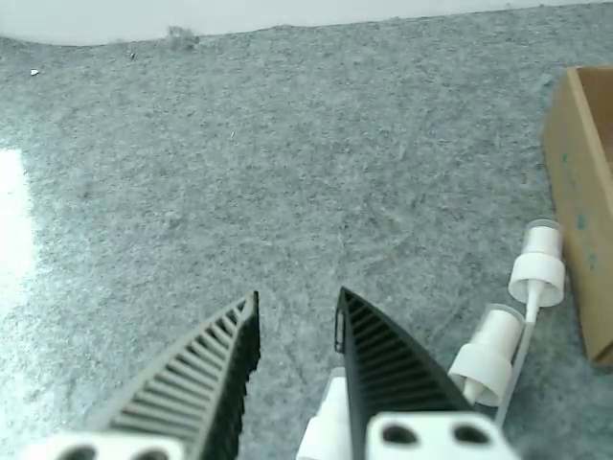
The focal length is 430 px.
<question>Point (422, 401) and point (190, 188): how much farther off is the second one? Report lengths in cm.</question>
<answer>Approx. 26.0 centimeters</answer>
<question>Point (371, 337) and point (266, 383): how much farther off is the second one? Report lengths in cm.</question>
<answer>Approx. 13.9 centimeters</answer>
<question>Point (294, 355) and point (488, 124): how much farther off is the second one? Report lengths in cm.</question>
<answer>Approx. 10.1 centimeters</answer>
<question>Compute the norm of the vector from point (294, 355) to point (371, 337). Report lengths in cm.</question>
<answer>Approx. 15.4 centimeters</answer>
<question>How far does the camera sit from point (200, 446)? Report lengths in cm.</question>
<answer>Approx. 7.3 centimeters</answer>
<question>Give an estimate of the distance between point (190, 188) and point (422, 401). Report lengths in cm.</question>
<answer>Approx. 29.4 centimeters</answer>
